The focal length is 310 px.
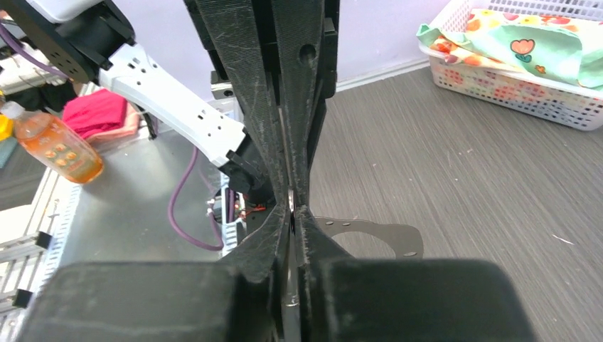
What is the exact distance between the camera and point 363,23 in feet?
2.21

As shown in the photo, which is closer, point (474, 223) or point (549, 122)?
point (474, 223)

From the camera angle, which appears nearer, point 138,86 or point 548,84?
point 138,86

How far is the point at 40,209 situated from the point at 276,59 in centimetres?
80.5

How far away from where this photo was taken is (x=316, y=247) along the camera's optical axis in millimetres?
92

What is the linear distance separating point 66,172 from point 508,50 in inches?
34.08

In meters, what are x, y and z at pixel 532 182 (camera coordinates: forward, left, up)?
(0.482, -0.373, -0.011)

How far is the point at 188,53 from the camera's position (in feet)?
2.18

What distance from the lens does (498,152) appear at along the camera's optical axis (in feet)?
1.72

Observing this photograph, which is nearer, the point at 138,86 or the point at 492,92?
the point at 138,86

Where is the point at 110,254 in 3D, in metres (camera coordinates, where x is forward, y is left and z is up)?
(0.577, 0.354, -0.150)

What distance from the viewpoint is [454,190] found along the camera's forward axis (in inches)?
19.80

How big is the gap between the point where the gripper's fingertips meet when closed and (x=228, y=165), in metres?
0.32

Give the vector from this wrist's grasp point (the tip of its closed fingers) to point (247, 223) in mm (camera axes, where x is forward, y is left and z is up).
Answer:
(395, 87, -68)

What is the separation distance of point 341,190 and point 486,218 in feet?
0.75

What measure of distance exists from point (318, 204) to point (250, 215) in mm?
122

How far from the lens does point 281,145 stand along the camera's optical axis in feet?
0.47

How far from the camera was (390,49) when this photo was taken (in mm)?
738

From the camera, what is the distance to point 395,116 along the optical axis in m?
0.62

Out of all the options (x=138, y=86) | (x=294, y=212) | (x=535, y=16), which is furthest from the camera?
(x=535, y=16)

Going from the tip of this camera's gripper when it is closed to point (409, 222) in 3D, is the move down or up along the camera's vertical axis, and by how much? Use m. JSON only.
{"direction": "down", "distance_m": 0.058}

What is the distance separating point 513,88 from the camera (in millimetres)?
514

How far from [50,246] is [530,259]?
848 millimetres

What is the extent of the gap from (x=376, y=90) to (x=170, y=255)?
53.4cm

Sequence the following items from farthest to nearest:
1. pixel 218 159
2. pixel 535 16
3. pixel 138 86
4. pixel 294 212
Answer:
pixel 535 16, pixel 218 159, pixel 138 86, pixel 294 212

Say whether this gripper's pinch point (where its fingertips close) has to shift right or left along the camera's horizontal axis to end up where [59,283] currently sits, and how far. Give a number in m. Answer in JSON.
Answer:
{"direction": "left", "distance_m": 0.023}

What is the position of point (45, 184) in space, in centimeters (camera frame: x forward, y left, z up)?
(73.0, 60.7, -2.4)
